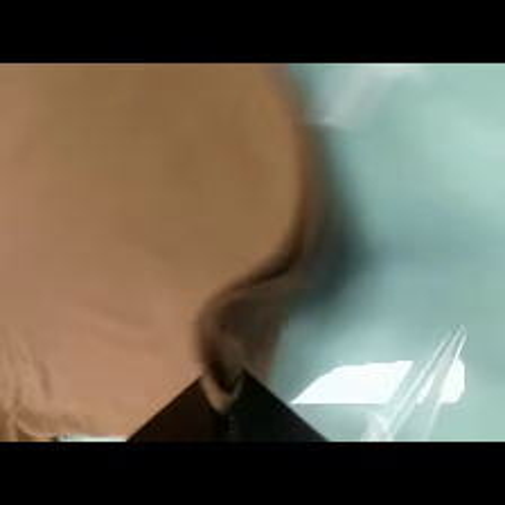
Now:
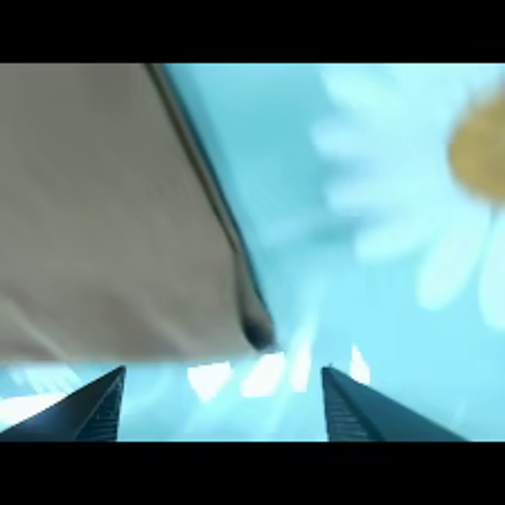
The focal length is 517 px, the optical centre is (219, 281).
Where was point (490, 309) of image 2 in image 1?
out of view
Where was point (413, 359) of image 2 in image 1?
out of view
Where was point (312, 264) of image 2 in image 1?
out of view
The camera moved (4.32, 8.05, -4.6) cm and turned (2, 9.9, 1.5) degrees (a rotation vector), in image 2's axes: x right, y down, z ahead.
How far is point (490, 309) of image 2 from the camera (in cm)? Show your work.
In image 1: out of view, so can't triangulate
Depth by eye ≈ 18.6 cm
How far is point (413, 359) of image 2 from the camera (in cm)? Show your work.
In image 1: out of view, so can't triangulate
Depth by eye ≈ 21.2 cm
